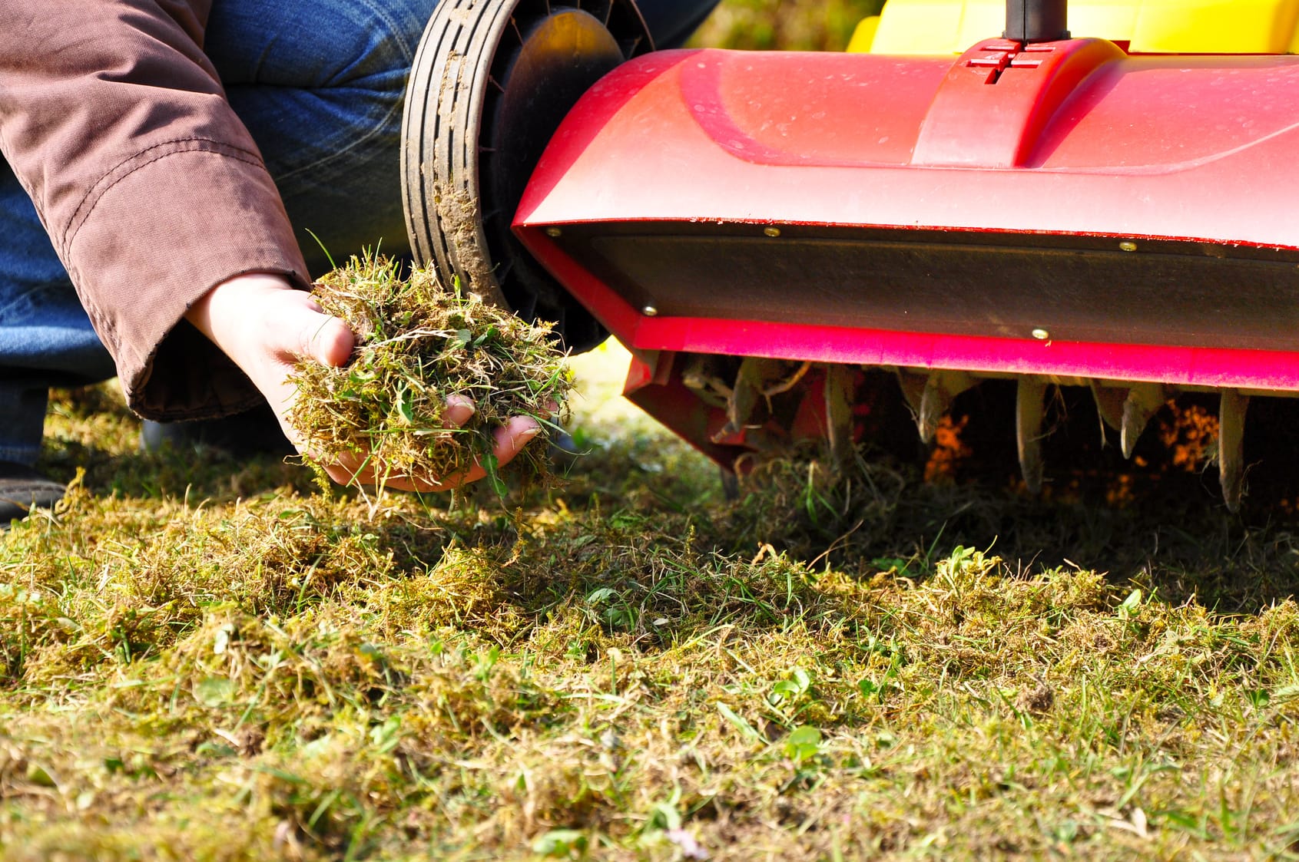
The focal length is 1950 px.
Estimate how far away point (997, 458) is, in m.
0.994
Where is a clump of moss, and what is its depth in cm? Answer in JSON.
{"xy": [425, 375], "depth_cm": 77.5}
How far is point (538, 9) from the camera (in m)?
0.921
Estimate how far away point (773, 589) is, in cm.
82.8
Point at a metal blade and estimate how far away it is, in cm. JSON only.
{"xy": [1231, 447], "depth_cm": 86.5}
